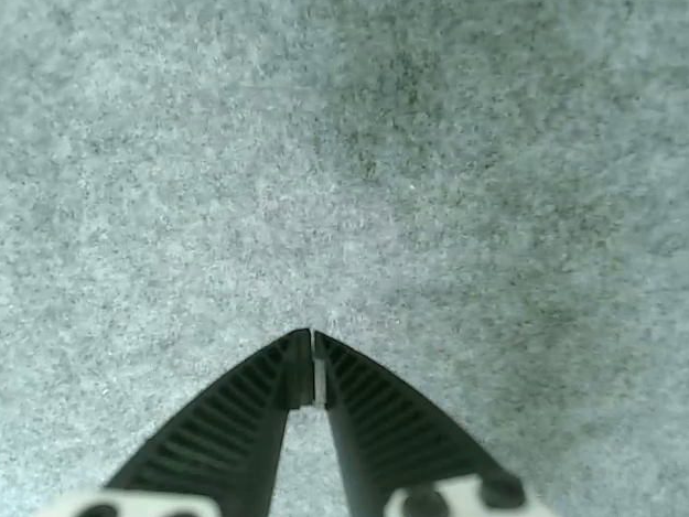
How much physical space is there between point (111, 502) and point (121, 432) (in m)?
0.161

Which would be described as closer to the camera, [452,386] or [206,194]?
[206,194]

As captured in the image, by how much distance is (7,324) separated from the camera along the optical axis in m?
0.190

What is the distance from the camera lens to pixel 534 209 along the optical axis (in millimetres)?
179

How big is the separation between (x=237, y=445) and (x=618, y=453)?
0.210 meters

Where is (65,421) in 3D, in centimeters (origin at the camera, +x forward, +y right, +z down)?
(21.0, -11.8, 6.9)

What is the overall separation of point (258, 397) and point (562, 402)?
0.534 feet

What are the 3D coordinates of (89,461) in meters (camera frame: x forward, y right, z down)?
(0.219, -0.112, 0.090)

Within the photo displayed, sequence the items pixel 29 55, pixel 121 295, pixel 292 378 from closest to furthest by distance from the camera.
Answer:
pixel 292 378
pixel 29 55
pixel 121 295

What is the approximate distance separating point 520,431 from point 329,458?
0.086m

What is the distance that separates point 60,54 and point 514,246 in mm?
165

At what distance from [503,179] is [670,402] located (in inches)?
5.24

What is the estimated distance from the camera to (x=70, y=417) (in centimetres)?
20.9

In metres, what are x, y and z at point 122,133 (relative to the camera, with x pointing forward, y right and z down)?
(0.163, -0.073, -0.041)

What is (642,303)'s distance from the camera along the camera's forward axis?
0.647ft

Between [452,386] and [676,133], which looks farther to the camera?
[452,386]

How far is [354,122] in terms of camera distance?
0.164 metres

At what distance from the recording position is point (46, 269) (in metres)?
0.181

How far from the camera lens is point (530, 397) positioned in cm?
21.4

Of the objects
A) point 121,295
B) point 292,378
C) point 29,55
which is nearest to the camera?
point 292,378

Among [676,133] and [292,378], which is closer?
[292,378]

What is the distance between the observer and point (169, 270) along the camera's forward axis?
183 mm

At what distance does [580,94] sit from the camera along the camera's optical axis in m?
0.163
